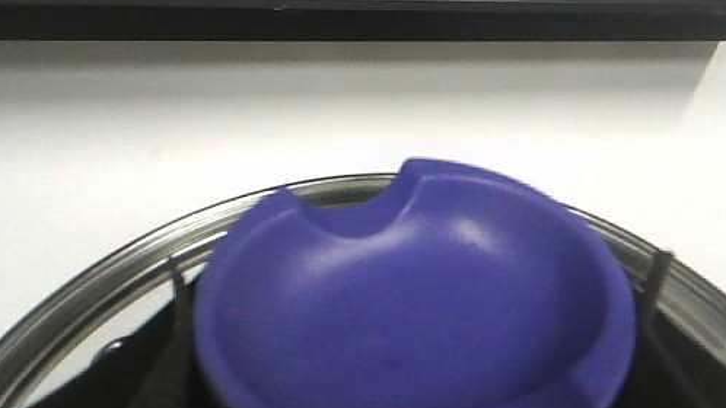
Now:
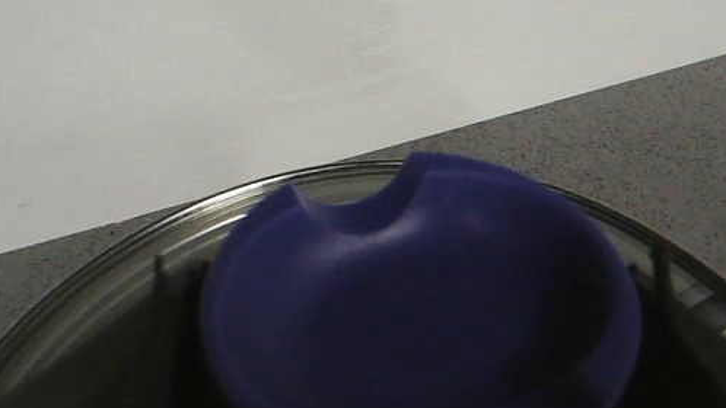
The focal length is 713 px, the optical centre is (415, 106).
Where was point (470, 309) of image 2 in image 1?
moved
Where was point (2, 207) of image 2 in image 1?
out of view
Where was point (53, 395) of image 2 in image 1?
on the gripper
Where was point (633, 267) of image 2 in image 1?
on the gripper
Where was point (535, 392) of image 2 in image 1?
on the gripper
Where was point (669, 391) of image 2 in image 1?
on the gripper
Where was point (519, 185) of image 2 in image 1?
on the gripper
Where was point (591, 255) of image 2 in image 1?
on the gripper
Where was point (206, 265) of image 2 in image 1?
on the gripper
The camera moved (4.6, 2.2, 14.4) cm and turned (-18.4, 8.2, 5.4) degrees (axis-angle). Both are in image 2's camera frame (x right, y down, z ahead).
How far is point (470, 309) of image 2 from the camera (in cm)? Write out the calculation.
Same point in image 1: it moved, so can't triangulate
Depth by eye ≈ 9.6 cm
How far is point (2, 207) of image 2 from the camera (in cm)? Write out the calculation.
Same point in image 1: out of view, so can't triangulate
Depth by eye ≈ 36.2 cm
